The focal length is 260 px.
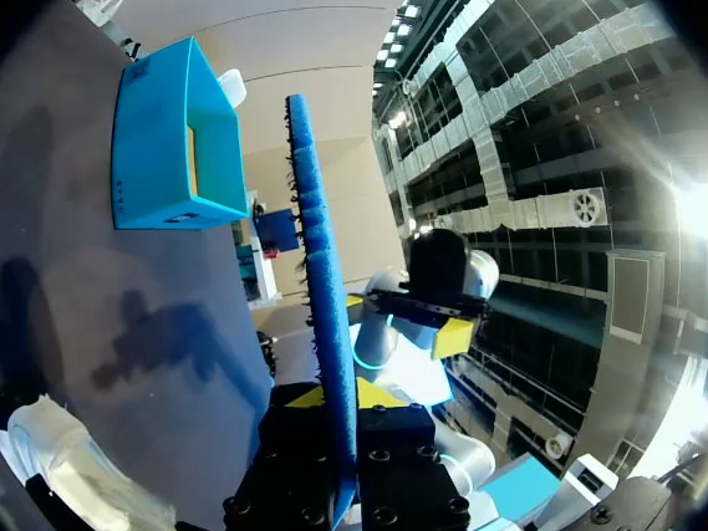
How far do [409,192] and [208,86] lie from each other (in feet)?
22.77

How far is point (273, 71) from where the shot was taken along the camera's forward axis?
1.78m

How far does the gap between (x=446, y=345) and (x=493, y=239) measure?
5.44m

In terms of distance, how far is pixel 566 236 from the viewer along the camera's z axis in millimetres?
3161

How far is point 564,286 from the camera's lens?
10.849ft

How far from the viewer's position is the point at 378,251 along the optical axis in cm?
246.3

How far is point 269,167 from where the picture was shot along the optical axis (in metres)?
2.43

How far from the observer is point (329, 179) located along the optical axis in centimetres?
247.5

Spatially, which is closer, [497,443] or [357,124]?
[357,124]

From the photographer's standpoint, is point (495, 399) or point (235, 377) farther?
point (495, 399)

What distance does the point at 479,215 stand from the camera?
4700 mm

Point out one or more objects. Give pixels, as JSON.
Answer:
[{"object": "insole", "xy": [322, 286]}, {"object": "shoe", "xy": [75, 465]}]

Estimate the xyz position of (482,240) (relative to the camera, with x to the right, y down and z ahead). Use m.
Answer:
(2.716, -0.551, 5.112)

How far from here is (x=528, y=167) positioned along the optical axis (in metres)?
3.50

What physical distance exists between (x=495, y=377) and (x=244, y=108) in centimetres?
638.1

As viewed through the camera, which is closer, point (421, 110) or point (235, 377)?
point (235, 377)

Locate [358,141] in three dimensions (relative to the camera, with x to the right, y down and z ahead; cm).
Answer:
(5.6, -134.5, 262.1)

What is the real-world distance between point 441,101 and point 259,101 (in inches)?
176.11
